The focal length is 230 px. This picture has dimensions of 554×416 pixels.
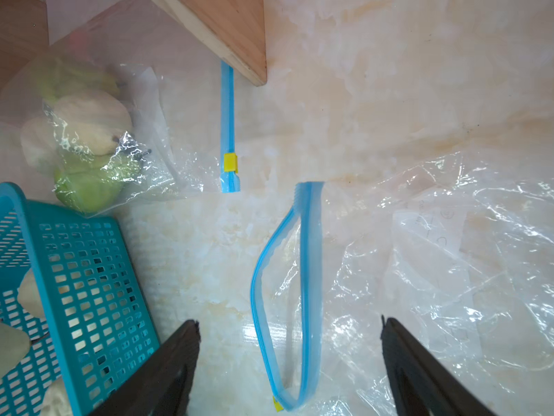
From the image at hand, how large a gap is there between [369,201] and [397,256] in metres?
0.050

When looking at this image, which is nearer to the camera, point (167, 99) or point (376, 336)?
point (376, 336)

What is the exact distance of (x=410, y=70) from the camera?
0.615 feet

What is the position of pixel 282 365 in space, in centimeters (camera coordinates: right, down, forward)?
(0.7, 15.2, 24.5)

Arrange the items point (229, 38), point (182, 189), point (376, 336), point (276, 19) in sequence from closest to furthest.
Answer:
point (229, 38) → point (376, 336) → point (276, 19) → point (182, 189)

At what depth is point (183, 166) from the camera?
0.285 metres

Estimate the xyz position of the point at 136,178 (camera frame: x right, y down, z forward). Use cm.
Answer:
(-17.8, -3.6, 30.3)

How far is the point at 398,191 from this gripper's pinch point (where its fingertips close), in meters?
0.153

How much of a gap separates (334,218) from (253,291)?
0.378ft

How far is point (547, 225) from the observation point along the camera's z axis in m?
0.158

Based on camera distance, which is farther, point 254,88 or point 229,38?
point 254,88

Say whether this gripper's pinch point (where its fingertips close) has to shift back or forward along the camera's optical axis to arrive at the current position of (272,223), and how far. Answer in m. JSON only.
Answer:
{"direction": "forward", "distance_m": 0.147}

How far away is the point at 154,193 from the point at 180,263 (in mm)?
90

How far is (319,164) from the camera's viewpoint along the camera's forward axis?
221 millimetres

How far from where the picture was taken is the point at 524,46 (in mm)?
158

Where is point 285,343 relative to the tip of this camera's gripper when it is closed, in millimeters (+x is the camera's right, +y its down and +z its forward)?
(5, 82, 146)

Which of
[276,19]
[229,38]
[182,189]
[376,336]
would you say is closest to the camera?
[229,38]

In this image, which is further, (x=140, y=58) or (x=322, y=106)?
(x=140, y=58)

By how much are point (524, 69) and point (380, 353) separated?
9.38 inches

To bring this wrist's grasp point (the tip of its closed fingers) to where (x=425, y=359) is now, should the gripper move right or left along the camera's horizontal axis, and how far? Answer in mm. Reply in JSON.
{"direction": "right", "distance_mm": 42}

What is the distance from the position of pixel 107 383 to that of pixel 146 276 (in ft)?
0.369

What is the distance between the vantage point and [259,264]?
25.1 cm

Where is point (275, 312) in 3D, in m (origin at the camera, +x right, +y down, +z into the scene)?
(-0.001, 0.101, 0.246)

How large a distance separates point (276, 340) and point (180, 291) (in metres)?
0.134

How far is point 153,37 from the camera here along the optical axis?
0.297 meters

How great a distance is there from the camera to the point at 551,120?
15.5cm

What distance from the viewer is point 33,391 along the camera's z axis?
0.333m
